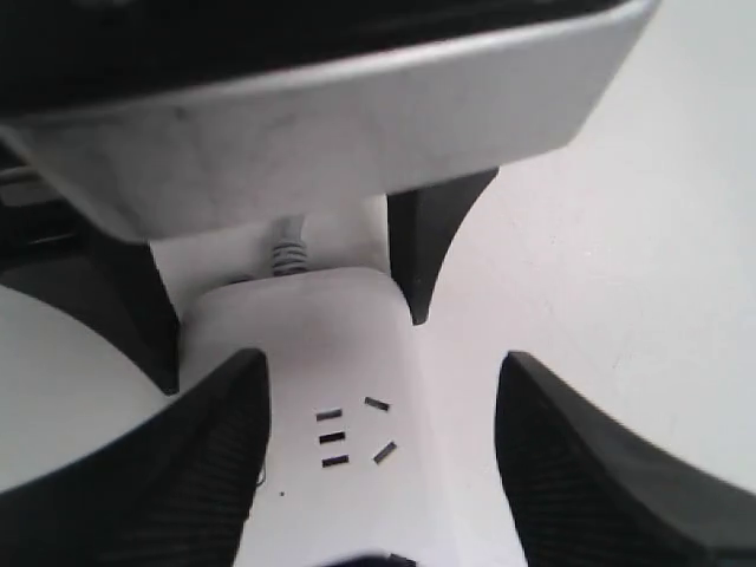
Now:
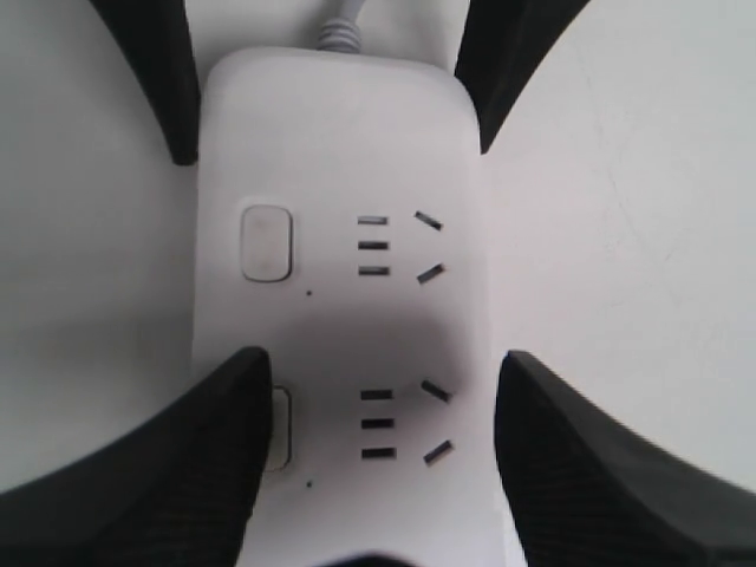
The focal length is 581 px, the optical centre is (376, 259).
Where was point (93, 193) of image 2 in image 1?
[110, 419]
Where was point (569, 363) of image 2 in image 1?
hidden
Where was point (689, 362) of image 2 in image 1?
hidden
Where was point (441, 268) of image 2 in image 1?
[394, 443]
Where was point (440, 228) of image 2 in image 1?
[387, 409]
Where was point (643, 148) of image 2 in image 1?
[574, 276]
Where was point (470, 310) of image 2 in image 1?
[425, 475]
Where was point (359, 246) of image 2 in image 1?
[321, 438]
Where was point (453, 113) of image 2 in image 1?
[385, 305]
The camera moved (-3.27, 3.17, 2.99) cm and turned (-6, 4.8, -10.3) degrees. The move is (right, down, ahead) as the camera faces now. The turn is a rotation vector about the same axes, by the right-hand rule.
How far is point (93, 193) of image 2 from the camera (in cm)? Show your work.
In image 1: (110, 419)
Lens distortion: small
With the camera's turn undone = (110, 419) rotated by (6, -4.8, 10.3) degrees = (35, 306)
Shift in y = 306 − 193 = 113 px
Pixels from centre = 306 − 259 = 47 px
Depth = (focal length × move down − pixels from centre × move ahead) / shift = (581 × 3.17 − 47 × 2.99) / 113 = (1841.77 − 140.53) / 113 = 1701.24 / 113 = 15.1 cm
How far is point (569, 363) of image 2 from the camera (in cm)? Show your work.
In image 1: hidden, so can't triangulate
Estimated depth ≈ 17.6 cm
